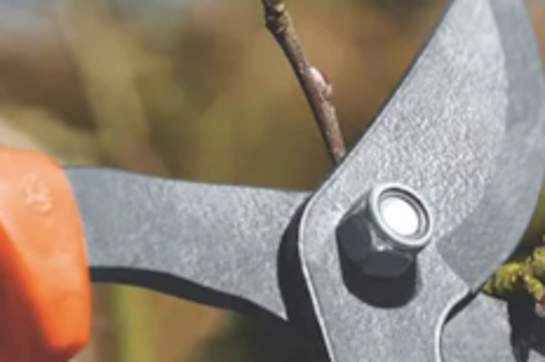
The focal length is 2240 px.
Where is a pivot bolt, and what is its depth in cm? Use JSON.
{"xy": [386, 231], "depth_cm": 47.4}
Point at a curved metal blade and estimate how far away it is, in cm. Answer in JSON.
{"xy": [402, 318], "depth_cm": 48.0}
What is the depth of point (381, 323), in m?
0.479
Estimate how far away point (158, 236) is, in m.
0.485
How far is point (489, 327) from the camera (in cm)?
48.8
